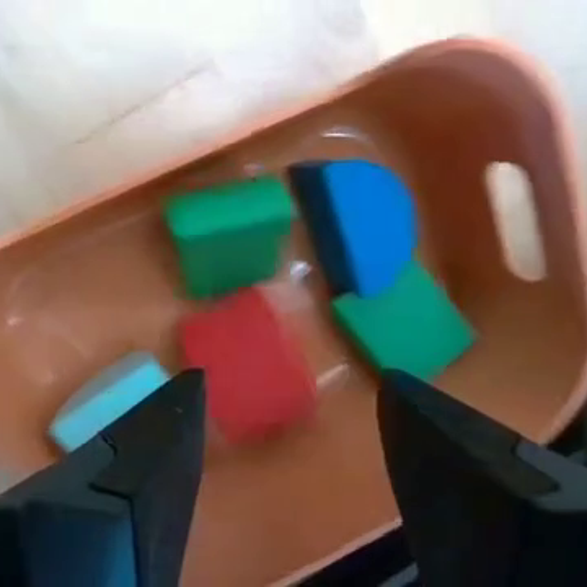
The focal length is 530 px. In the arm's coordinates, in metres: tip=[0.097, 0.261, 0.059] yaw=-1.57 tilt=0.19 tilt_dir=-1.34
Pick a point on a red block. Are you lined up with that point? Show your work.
Red block: pixel (235, 343)
Going straight down, the gripper lands at: (245, 307)
Offset right in the picture ≈ -0.004 m
Offset up in the picture ≈ -0.009 m
Picture right, in the arm's axes = (cos(yaw), sin(yaw)) = (cos(-1.57), sin(-1.57)) = (0.001, -1.000)
Picture up, in the arm's axes = (-sin(yaw), cos(yaw)) = (1.000, 0.001)
Move = offset right × picture right + offset up × picture up = -0.004 × (0.001, -1.000) + (-0.009) × (1.000, 0.001) = (-0.009, 0.004) m
Target = tip + move = (0.097, 0.261) + (-0.009, 0.004) = (0.088, 0.265) m
Length of the move = √((-0.009)² + 0.004²) = 0.010 m
Lined up (within 0.02 m)? 0.010 < 0.02, so yes
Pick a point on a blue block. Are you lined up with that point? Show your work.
Blue block: pixel (353, 194)
Going straight down, the gripper lands at: (245, 307)
Offset right in the picture ≈ 0.026 m
Offset up in the picture ≈ 0.034 m
Picture right, in the arm's axes = (cos(yaw), sin(yaw)) = (cos(-1.57), sin(-1.57)) = (0.001, -1.000)
Picture up, in the arm's axes = (-sin(yaw), cos(yaw)) = (1.000, 0.001)
Move = offset right × picture right + offset up × picture up = 0.026 × (0.001, -1.000) + 0.034 × (1.000, 0.001) = (0.034, -0.026) m
Target = tip + move = (0.097, 0.261) + (0.034, -0.026) = (0.131, 0.235) m
Length of the move = √(0.034² + (-0.026)²) = 0.043 m
Lined up (within 0.02 m)? 0.043 ≥ 0.02, so no
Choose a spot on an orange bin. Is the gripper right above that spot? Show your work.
Orange bin: pixel (30, 312)
Going straight down, the gripper lands at: (245, 307)
Offset right in the picture ≈ -0.063 m
Offset up in the picture ≈ -0.002 m
Picture right, in the arm's axes = (cos(yaw), sin(yaw)) = (cos(-1.57), sin(-1.57)) = (0.001, -1.000)
Picture up, in the arm's axes = (-sin(yaw), cos(yaw)) = (1.000, 0.001)
Move = offset right × picture right + offset up × picture up = -0.063 × (0.001, -1.000) + (-0.002) × (1.000, 0.001) = (-0.002, 0.063) m
Target = tip + move = (0.097, 0.261) + (-0.002, 0.063) = (0.095, 0.324) m
Length of the move = √((-0.002)² + 0.063²) = 0.063 m
Lined up (within 0.02 m)? 0.063 ≥ 0.02, so no
